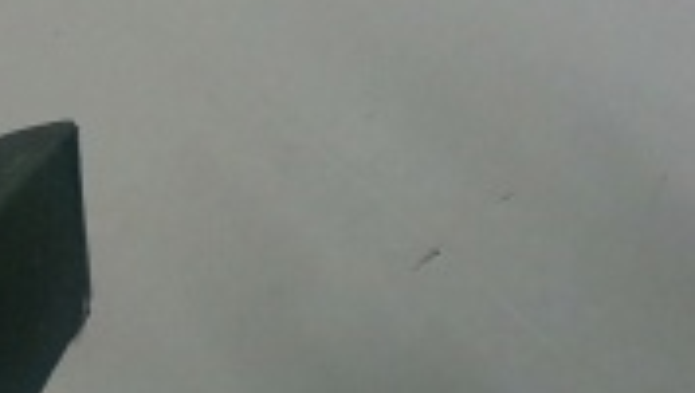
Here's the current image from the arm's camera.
1. Please report the distance between the lens and the spot at pixel (335, 249).
~16.1 centimeters
2. How far away from the viewer does the spot at pixel (135, 174) sit?
~17.2 centimeters
3. As seen in the photo, which lies farther from the camera: the spot at pixel (594, 375) or the spot at pixel (178, 25)?
the spot at pixel (178, 25)
4. Let me know the depth of the spot at pixel (363, 174).
~16.7 centimeters
5. How far do you reckon the spot at pixel (178, 25) is from the spot at pixel (594, 375)?
~11.2 centimeters
6. What's the distance to the spot at pixel (194, 265) from the camera position?
~16.2 centimeters
